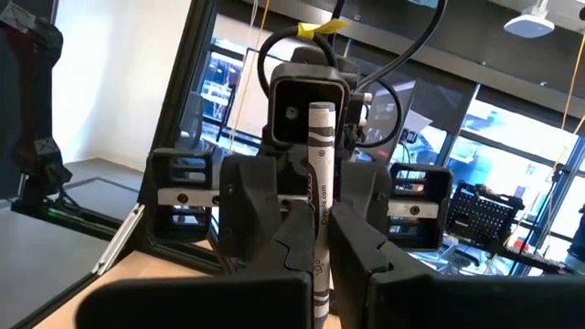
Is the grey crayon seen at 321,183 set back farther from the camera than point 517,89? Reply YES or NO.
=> NO
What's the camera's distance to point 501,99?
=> 11.7ft
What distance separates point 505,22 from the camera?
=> 10.9ft
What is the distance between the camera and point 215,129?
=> 11.5ft
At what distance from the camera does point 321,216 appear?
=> 0.3ft
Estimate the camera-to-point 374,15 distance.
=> 11.2ft
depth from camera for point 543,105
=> 11.4ft
